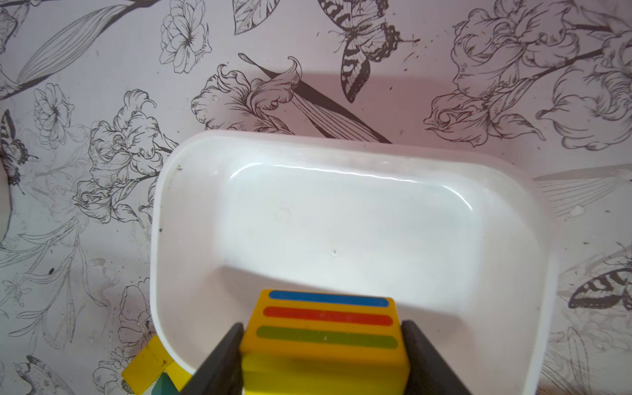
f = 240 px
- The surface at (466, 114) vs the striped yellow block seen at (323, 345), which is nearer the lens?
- Pretty sure it's the striped yellow block seen at (323, 345).
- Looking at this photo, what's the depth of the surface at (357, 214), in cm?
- It's 20.6 cm away.
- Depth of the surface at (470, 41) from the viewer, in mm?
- Estimated at 181 mm.
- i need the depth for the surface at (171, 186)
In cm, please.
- Somewhere near 17.7 cm.
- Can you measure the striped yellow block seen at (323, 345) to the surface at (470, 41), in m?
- About 0.217 m apart.
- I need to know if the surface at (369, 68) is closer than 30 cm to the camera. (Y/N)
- Y.
